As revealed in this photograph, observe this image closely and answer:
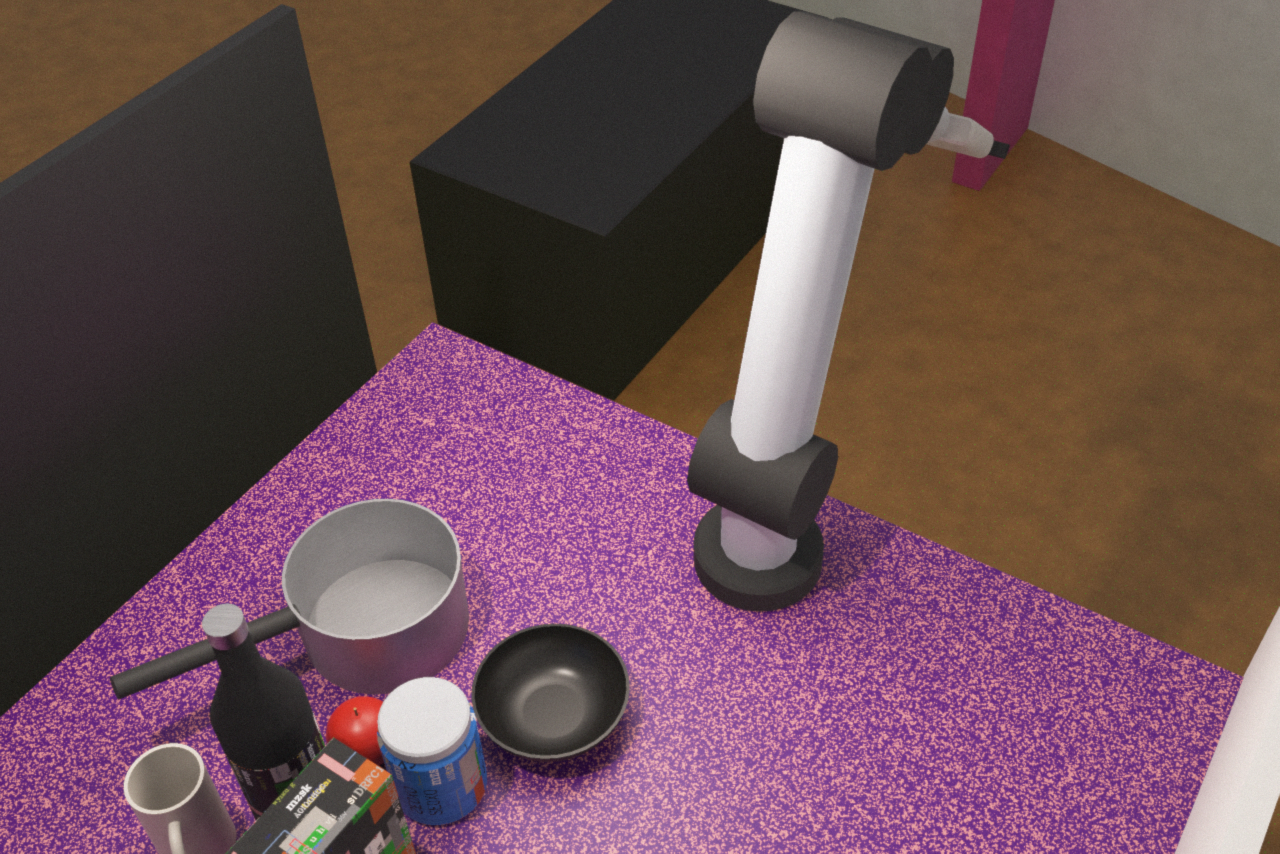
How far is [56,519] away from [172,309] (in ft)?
0.838

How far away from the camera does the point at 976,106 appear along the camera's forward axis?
3067mm

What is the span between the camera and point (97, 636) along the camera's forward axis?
1.376m

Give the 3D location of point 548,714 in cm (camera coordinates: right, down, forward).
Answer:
(-8.7, 27.2, 129.5)

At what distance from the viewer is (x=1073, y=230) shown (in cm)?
310.1

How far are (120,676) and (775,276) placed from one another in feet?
2.190

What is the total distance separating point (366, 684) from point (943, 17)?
264.2 cm

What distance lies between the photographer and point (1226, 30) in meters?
2.868

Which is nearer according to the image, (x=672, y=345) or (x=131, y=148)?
(x=131, y=148)

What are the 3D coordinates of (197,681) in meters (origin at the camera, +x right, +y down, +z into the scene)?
(-0.432, 0.248, 1.336)

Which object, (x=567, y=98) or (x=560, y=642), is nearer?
(x=560, y=642)

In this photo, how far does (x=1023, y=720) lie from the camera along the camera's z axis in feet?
4.206

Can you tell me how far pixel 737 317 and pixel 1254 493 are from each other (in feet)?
3.512

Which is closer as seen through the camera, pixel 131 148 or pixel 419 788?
pixel 419 788

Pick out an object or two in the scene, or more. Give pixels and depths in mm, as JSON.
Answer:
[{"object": "bowl", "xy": [550, 692], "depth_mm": 1312}, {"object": "bottle", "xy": [258, 712], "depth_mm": 1061}]

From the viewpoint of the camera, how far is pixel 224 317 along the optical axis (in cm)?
156.6

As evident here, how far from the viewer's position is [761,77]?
1.093 metres

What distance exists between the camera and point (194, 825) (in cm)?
114.4
